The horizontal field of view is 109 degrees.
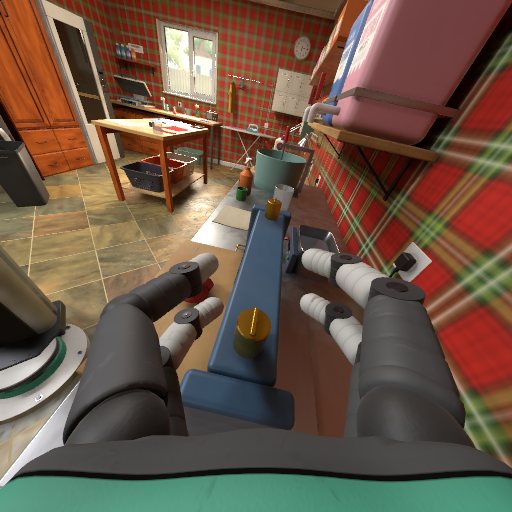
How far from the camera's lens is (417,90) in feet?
1.358

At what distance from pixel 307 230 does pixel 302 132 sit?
2612mm

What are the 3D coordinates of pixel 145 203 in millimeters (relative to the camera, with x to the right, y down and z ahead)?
(-1568, -745, 2551)

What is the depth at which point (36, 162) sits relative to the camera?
8.098 ft

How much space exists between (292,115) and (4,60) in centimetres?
419.2

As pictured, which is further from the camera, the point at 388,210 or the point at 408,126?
the point at 388,210

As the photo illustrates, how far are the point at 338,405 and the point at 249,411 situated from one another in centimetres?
32.2

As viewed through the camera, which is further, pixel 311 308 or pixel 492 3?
pixel 492 3

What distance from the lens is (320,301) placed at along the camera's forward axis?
128 mm

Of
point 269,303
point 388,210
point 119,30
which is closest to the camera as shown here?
point 269,303

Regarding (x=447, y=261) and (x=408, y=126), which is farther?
(x=408, y=126)

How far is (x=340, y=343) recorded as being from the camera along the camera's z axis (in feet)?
0.335

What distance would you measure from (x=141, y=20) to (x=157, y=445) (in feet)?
19.797

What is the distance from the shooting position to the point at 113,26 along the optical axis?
3517 millimetres

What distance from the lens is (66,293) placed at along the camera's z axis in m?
1.347

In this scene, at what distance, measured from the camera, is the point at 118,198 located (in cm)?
246.8

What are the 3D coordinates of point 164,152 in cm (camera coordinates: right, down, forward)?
(-103.1, -116.7, 202.7)

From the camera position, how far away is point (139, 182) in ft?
8.594

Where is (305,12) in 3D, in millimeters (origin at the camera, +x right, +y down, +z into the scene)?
(841, -4139, 3056)

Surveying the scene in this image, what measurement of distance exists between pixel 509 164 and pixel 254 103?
4.817 m

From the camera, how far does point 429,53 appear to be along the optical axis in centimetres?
37.9

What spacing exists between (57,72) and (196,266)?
4384 millimetres

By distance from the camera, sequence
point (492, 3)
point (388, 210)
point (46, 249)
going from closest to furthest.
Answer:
point (492, 3)
point (388, 210)
point (46, 249)
